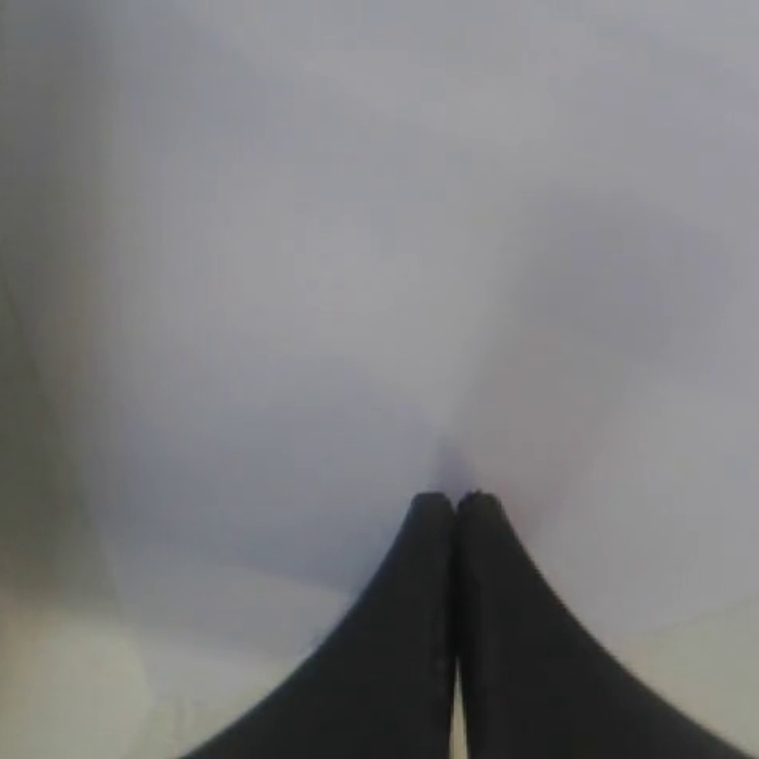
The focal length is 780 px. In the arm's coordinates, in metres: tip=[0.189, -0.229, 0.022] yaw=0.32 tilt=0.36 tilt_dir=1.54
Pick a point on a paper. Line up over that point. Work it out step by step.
Paper: pixel (416, 237)
Spot straight below the gripper: (448, 543)
Error right in the picture ≈ -0.006 m
Error up in the picture ≈ 0.048 m
Picture right, in the arm's axes = (cos(yaw), sin(yaw)) = (cos(0.32), sin(0.32)) = (0.949, 0.315)
Picture up, in the arm's axes = (-sin(yaw), cos(yaw)) = (-0.315, 0.949)
Move = error right × picture right + error up × picture up = -0.006 × (0.949, 0.315) + 0.048 × (-0.315, 0.949) = (-0.021, 0.044) m
Goal = tip + move = (0.189, -0.229) + (-0.021, 0.044) = (0.168, -0.185) m
Distance to move = √((-0.021)² + 0.044²) = 0.049 m
Lined up to begin with (within 0.02 m)? 0.049 ≥ 0.02, so no
